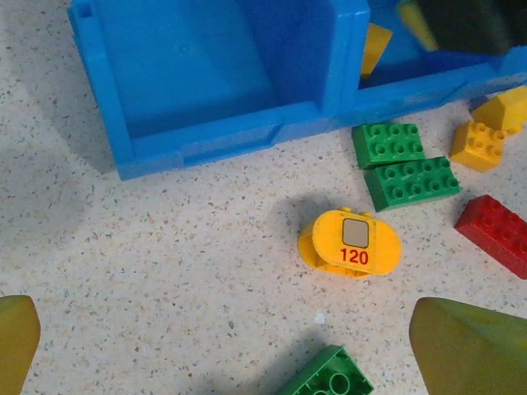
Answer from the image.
- If I nudge the yellow brick at (x=479, y=143) away from the green lego at (x=329, y=385), which way does it travel in the photo, right or left?
- right
- If the photo were flipped upside down, which of the green brick at (x=412, y=182) or the green lego at (x=329, y=385) would end up nearer the top edge?
- the green lego
- Suppose the planner mirrors the frame horizontally. Which side, left or right, holds the yellow brick at (x=479, y=143)?
- left
